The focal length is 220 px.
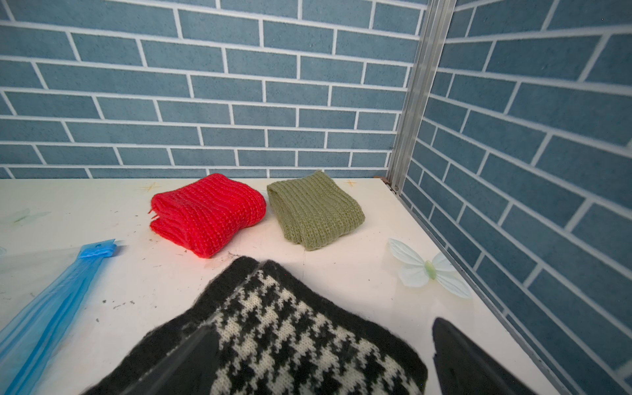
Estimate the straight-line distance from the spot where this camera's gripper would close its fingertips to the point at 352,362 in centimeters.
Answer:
7.7

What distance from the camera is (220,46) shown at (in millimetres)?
359

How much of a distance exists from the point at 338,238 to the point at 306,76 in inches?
11.04

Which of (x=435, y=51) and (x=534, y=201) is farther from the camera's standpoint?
(x=435, y=51)

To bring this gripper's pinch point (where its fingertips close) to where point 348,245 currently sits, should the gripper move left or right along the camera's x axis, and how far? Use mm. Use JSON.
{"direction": "right", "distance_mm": 44}

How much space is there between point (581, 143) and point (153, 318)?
1.470 feet

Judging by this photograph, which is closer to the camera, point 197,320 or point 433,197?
point 197,320

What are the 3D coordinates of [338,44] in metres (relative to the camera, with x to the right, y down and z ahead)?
(0.037, -0.261, 0.390)

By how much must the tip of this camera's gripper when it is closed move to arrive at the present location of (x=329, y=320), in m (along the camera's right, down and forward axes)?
(0.009, 0.036, 0.081)

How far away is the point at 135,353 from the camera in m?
0.147

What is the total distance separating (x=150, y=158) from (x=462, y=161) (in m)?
0.561

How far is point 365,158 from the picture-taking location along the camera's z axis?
1.677 ft

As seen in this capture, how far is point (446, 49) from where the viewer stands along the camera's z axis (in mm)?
389

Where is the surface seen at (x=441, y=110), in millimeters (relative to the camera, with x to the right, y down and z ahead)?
(226, -158, 406)

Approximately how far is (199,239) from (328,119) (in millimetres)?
320

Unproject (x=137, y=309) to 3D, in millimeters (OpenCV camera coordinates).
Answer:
(-176, 96, 216)

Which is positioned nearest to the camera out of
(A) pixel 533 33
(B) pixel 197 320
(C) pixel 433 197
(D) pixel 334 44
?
(B) pixel 197 320

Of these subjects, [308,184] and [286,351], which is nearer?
[286,351]

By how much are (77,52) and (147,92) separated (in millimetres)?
91

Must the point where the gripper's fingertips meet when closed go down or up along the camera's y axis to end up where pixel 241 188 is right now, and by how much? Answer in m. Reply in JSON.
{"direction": "up", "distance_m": 0.071}

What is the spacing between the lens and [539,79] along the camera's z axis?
0.835ft

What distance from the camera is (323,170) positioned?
50.5 centimetres

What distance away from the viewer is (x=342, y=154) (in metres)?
0.496

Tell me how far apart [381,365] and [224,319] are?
0.117 meters

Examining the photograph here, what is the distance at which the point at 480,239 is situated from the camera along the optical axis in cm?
33.6

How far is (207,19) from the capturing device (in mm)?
341

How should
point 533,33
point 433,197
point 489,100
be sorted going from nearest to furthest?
1. point 533,33
2. point 489,100
3. point 433,197
